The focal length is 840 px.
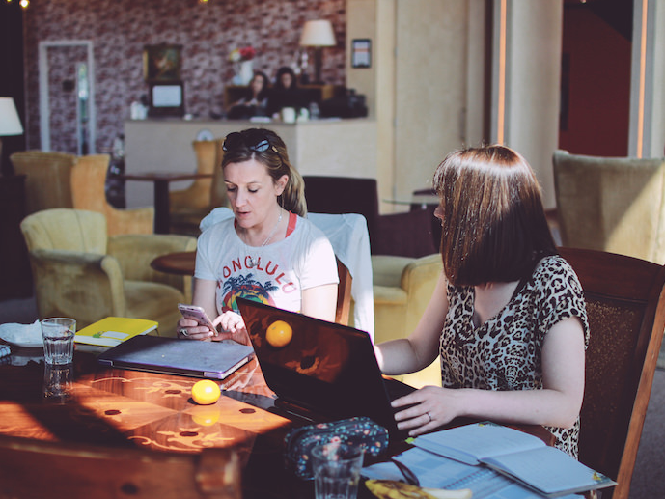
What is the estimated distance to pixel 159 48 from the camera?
11.9 meters

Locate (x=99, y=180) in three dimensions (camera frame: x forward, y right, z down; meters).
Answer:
(7.42, -2.05, -0.61)

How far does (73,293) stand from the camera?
4229 mm

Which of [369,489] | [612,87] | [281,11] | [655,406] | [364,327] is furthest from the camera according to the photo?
[612,87]

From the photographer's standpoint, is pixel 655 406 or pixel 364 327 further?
pixel 655 406

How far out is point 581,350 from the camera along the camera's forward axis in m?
1.71

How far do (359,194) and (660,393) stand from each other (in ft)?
6.22

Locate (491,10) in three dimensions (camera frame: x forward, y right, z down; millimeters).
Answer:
(10106, 1910, -2871)

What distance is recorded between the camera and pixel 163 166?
32.2 feet

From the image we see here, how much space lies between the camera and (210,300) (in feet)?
8.55

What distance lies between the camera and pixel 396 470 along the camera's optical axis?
53.8 inches

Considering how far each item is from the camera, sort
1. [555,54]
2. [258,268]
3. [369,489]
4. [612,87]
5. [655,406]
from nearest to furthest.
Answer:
[369,489]
[258,268]
[655,406]
[555,54]
[612,87]

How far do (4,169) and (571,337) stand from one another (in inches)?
416

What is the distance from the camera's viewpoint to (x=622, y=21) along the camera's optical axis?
1275cm

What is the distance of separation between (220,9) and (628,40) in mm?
6088

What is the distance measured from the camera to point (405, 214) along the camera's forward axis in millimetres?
5157

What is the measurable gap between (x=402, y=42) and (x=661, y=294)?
860cm

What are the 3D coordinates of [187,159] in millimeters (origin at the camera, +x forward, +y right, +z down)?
(9643, -1658, -1028)

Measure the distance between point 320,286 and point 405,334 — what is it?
1494mm

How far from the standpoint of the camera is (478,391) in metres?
1.65

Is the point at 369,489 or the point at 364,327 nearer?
the point at 369,489

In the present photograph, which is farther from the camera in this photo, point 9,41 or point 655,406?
point 9,41

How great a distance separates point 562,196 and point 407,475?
14.0 feet
